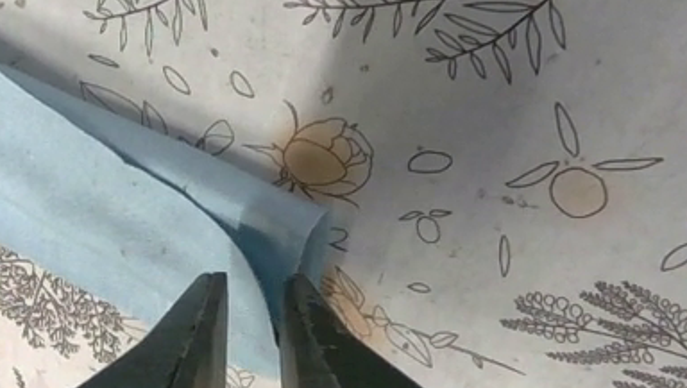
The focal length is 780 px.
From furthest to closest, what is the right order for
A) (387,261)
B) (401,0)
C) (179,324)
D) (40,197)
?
(40,197) > (387,261) > (401,0) > (179,324)

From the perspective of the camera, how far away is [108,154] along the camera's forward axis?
16.4cm

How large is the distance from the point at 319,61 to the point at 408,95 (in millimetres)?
18

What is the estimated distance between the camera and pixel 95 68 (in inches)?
6.49

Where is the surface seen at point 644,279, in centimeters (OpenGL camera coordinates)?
(5.0, -1.4, -13.7)

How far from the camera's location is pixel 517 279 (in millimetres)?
147

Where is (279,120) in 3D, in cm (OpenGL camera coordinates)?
(-1.3, 1.4, -15.2)

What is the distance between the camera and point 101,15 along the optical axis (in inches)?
6.22

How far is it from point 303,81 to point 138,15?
1.50 inches

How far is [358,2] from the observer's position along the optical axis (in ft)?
0.442

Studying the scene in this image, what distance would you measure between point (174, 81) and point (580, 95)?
0.259 feet

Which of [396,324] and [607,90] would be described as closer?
[607,90]

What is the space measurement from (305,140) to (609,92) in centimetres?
5.6

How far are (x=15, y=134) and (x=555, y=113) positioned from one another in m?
0.120

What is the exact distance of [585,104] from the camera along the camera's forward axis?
0.419 feet

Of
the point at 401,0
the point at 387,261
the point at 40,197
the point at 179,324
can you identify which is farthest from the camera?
the point at 40,197

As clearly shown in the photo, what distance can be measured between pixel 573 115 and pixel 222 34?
0.216 feet

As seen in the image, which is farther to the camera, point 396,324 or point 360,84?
point 396,324

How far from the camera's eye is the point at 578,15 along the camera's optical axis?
12.2 centimetres

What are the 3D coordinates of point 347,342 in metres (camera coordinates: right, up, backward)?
(0.000, -0.020, -0.105)

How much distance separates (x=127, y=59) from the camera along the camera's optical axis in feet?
0.525

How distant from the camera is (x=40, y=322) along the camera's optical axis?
214mm

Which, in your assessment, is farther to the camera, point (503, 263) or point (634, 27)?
point (503, 263)
